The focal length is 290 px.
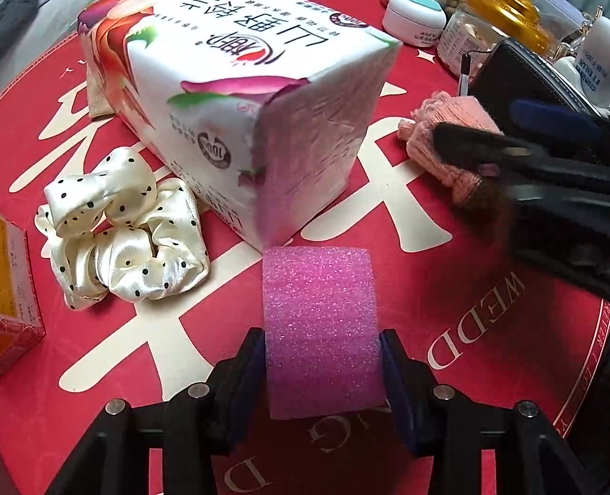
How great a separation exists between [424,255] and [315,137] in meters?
0.101

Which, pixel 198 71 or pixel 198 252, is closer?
pixel 198 71

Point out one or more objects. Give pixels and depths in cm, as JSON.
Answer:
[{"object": "cream polka-dot scrunchie", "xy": [127, 241], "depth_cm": 11.8}, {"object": "pink foam block", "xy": [321, 331], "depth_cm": 12.0}, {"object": "tissue pack", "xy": [245, 104], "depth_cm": 6.7}]

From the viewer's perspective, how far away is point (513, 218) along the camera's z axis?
6.7 centimetres

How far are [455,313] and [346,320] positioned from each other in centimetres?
7.3

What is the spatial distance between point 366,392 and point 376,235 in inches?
3.42

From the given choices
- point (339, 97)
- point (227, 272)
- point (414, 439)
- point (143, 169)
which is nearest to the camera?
point (414, 439)

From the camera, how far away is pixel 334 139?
107 millimetres

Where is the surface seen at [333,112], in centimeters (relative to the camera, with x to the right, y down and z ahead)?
(0.9, -4.6, 9.0)

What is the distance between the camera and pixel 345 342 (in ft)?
0.389

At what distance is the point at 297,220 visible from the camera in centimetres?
14.3

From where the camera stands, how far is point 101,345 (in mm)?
124

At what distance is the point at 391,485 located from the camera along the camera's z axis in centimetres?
11.2

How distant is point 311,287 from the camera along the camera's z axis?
5.01 inches

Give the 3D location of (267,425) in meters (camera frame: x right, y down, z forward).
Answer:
(-0.019, 0.085, 0.120)

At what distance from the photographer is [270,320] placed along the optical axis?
0.393ft

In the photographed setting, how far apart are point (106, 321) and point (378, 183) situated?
17.9cm

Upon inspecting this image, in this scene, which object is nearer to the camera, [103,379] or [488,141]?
[488,141]
